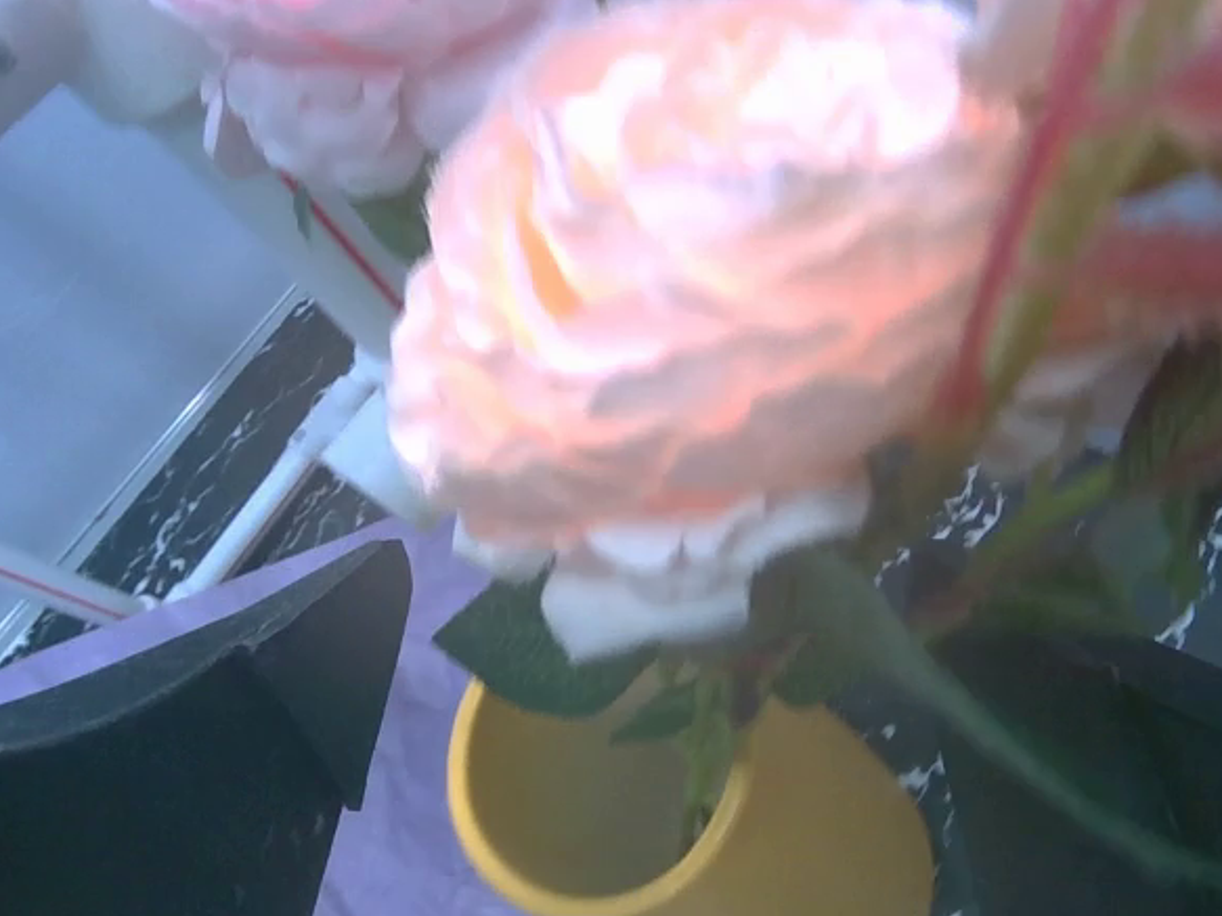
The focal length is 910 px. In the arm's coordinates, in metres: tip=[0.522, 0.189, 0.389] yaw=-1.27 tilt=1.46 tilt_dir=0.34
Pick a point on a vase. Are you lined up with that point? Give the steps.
Vase: pixel (805, 862)
Going straight down, the gripper lands at: (773, 726)
Gap right in the image: about -0.002 m
Gap up in the image: about -0.027 m
Image right, in the arm's axes = (cos(yaw), sin(yaw)) = (cos(-1.27), sin(-1.27)) = (0.296, -0.955)
Image up, in the arm's axes = (-sin(yaw), cos(yaw)) = (0.955, 0.296)
Move = gap right * image right + gap up * image up = -0.002 * (0.296, -0.955) + (-0.027) * (0.955, 0.296) = (-0.026, -0.006) m
Goal = tip + move = (0.522, 0.189) + (-0.026, -0.006) = (0.496, 0.183) m
Length of the move = sqrt((-0.026)^2 + (-0.006)^2) = 0.027 m
Lined up (within 0.02 m)? 0.027 >= 0.02, so no
